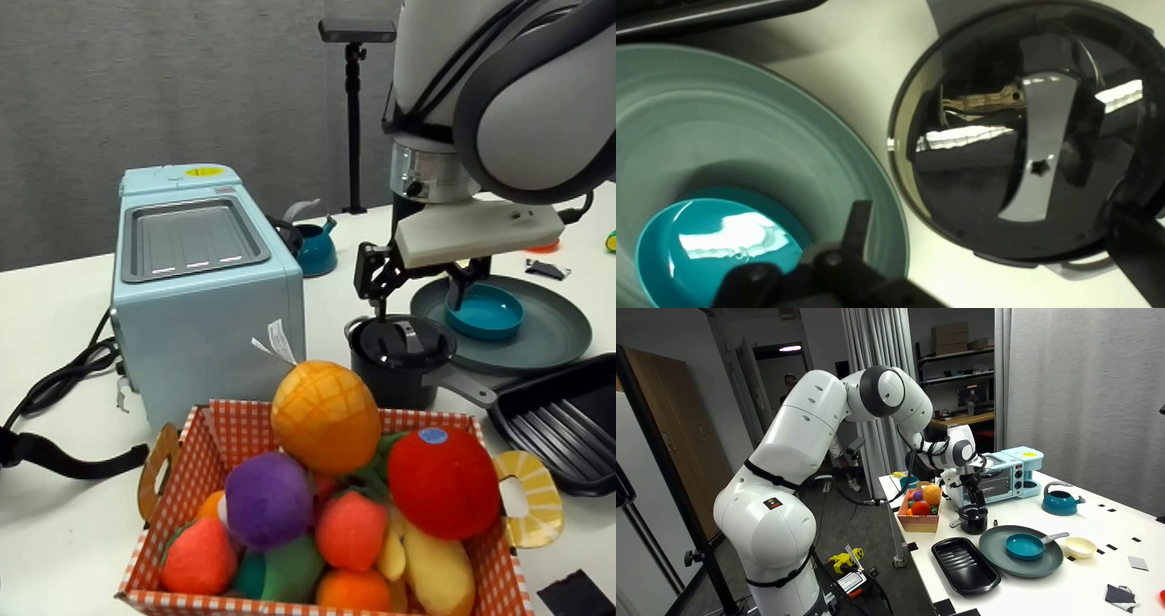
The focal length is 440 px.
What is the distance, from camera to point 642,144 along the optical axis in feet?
0.92

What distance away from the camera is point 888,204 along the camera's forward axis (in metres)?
0.26

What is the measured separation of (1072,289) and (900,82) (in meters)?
0.20

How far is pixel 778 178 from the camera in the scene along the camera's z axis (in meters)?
0.28

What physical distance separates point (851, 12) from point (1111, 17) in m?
0.14

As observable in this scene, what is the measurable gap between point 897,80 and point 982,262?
0.15 metres

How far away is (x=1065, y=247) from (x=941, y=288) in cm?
15.0

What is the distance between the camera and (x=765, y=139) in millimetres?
272

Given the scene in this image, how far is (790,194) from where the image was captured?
28.9 cm

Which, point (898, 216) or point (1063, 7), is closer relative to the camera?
point (1063, 7)

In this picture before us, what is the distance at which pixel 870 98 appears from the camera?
0.844 ft

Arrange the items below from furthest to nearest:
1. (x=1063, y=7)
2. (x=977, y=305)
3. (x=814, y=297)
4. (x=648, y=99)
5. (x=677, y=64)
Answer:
(x=977, y=305) > (x=648, y=99) > (x=677, y=64) > (x=1063, y=7) > (x=814, y=297)

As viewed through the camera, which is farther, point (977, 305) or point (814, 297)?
point (977, 305)

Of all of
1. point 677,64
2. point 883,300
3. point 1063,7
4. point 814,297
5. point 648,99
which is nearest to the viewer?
point 883,300

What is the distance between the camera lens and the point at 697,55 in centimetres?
22.1

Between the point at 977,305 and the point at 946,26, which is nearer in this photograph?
the point at 946,26

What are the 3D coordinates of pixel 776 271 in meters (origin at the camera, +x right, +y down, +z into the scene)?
(-0.029, 0.030, 0.111)

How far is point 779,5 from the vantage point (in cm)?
20.9

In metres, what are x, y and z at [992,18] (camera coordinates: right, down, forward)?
(0.035, -0.047, 0.150)

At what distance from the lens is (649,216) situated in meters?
0.31

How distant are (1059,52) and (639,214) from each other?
0.960 feet

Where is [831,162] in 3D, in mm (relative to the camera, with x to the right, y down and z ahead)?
(-37, 5, 273)

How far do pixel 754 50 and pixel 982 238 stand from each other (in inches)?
6.40
